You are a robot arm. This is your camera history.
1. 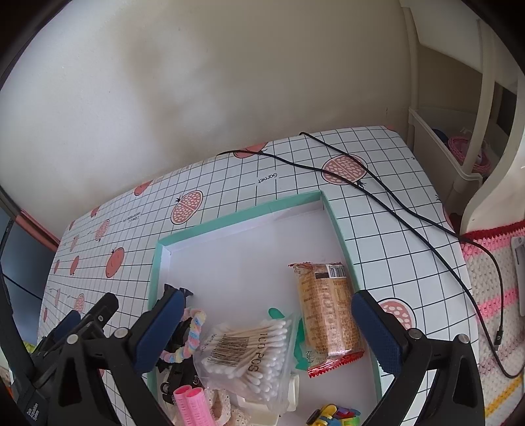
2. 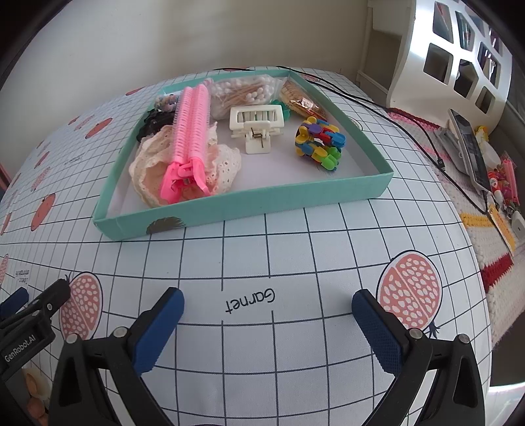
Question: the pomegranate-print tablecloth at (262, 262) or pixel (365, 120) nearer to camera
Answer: pomegranate-print tablecloth at (262, 262)

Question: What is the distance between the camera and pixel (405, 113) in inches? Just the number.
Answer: 10.1

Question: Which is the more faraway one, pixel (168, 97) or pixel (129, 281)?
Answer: pixel (168, 97)

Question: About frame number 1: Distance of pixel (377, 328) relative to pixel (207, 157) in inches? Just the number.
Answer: 19.6

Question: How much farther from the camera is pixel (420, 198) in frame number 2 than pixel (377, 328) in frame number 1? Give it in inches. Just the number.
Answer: 3.4

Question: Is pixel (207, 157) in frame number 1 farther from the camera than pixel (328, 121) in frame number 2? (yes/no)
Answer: yes

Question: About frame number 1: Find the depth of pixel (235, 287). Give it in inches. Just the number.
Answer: 8.5

